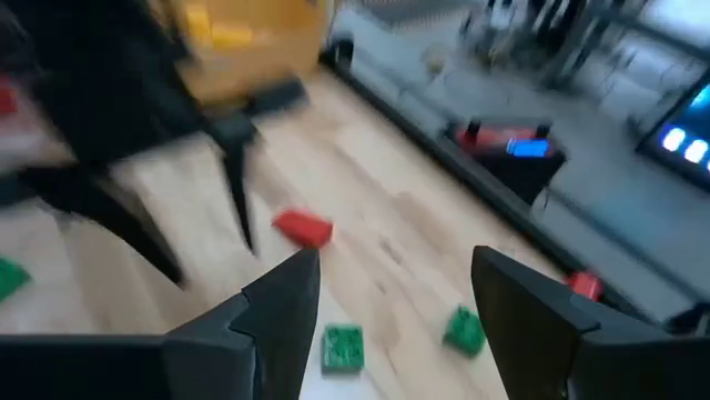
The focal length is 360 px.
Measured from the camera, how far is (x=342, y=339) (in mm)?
296

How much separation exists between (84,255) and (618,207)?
2278 mm

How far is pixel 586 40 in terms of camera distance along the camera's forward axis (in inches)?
107.92

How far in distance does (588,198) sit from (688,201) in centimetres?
68.0

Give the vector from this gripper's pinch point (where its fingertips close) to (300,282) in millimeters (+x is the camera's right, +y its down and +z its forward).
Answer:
(-24, 0, -25)

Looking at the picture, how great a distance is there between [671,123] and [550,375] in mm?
2857

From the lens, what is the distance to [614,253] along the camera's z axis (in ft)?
5.466

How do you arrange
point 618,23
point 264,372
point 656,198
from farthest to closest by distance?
point 618,23
point 656,198
point 264,372

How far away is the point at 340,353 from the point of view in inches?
11.34

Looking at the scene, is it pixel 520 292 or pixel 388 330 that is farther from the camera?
pixel 388 330

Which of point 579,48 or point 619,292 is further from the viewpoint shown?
point 579,48

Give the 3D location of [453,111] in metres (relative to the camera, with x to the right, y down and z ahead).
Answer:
(0.594, -0.570, 2.272)

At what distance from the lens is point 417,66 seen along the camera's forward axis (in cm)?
262.3

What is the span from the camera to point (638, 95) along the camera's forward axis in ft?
9.266

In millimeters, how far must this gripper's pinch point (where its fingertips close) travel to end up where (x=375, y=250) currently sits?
276

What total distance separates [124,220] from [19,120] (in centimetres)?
36.3

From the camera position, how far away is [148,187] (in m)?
0.387

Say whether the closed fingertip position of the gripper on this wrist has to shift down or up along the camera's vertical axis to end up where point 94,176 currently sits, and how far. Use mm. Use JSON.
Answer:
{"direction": "up", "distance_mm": 32}

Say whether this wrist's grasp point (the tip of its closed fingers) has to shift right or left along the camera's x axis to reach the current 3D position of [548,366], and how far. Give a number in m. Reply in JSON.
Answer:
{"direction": "right", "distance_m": 0.025}

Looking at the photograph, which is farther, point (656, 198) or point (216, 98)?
point (656, 198)

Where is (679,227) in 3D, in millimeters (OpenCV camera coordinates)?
(1692, 131, 1884)

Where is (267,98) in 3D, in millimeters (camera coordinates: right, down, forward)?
(-53, -60, 208)

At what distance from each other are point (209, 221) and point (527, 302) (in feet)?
1.157

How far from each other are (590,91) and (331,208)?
3.137 metres

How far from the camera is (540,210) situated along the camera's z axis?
1.782 metres

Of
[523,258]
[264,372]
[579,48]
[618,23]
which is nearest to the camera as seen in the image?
[264,372]

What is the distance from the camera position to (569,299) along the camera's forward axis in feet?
0.229
